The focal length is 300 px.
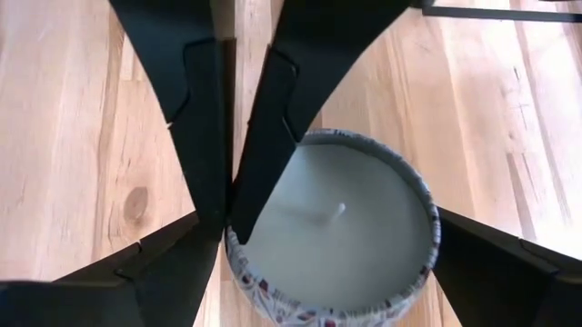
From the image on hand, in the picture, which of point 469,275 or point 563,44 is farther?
point 563,44

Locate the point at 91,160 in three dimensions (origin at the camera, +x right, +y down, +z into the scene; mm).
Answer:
(-166, -3, 235)

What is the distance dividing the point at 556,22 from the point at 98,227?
1.648ft

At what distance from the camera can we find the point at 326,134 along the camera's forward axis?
0.096 metres

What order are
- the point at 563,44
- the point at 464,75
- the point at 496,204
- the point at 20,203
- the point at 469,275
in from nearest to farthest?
the point at 469,275 < the point at 20,203 < the point at 496,204 < the point at 464,75 < the point at 563,44

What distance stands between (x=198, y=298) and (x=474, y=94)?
1.024 ft

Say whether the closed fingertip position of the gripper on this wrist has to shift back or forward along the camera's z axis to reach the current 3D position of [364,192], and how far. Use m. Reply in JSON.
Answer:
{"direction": "back", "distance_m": 0.019}

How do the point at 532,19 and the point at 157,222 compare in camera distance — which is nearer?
the point at 157,222

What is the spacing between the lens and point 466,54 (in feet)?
1.000

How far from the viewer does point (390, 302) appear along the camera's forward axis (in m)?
0.069

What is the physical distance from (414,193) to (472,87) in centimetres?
26.4

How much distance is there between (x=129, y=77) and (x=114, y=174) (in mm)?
87

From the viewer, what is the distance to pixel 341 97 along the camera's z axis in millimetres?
276

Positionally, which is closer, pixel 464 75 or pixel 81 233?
pixel 81 233

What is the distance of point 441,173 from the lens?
0.269 m

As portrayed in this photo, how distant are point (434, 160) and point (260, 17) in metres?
0.214

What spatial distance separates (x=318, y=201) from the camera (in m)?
0.089

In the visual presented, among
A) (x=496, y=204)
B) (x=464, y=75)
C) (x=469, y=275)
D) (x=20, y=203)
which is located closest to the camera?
(x=469, y=275)

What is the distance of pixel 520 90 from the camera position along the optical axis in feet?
0.991

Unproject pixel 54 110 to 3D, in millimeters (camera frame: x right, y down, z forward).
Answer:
(-201, -45, 241)

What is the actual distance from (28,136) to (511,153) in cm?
42.5

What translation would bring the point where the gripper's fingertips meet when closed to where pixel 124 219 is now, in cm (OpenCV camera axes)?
(-14.5, 2.4, 11.9)

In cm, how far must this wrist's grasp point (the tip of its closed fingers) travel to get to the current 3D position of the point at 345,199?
2.2

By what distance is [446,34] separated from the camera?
1.009 feet

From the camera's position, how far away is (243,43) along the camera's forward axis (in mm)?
277

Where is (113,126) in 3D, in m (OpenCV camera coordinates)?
(-0.153, -0.031, 0.244)

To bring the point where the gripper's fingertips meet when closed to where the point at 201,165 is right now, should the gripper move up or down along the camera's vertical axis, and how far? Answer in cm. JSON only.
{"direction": "up", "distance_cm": 1.8}
